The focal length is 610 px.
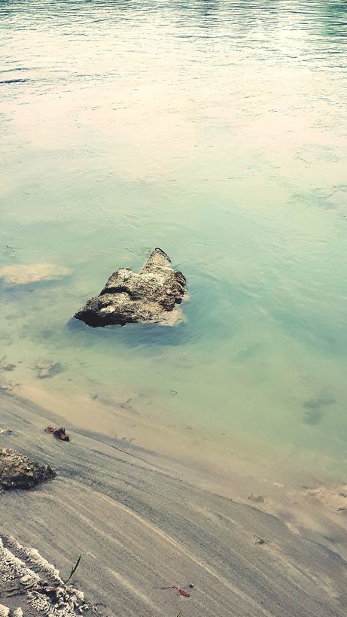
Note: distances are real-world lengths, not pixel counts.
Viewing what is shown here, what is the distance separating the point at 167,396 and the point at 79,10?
23959 millimetres

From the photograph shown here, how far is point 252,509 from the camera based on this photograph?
10.9 ft

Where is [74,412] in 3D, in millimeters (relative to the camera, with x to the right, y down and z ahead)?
(-664, 700, 4110)

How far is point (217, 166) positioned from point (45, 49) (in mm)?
11018

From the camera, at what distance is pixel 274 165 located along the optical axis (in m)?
8.07

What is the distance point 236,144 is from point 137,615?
737 centimetres

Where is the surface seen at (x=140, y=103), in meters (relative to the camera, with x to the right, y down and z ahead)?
(-0.60, -3.74, 11.24)

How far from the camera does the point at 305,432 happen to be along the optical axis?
396 cm

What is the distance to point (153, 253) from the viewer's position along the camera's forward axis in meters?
5.87

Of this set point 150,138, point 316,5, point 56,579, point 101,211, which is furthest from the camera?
point 316,5

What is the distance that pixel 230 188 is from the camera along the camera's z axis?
7.52 meters

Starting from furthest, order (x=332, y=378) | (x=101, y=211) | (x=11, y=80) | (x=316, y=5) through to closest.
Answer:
(x=316, y=5) → (x=11, y=80) → (x=101, y=211) → (x=332, y=378)

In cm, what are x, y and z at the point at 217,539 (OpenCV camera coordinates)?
(23, 118, 309)

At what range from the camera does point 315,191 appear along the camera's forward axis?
7.30 metres

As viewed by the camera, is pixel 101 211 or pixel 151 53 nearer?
pixel 101 211

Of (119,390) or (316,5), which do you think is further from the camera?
(316,5)

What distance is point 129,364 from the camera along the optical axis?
4638 millimetres

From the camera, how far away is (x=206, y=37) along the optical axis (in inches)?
696

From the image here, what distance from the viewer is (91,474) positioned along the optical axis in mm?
3506

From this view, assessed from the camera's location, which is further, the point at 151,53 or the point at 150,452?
the point at 151,53

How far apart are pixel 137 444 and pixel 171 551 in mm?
917

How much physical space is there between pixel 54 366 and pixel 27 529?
1.70 meters

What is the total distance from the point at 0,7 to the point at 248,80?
17.8 metres
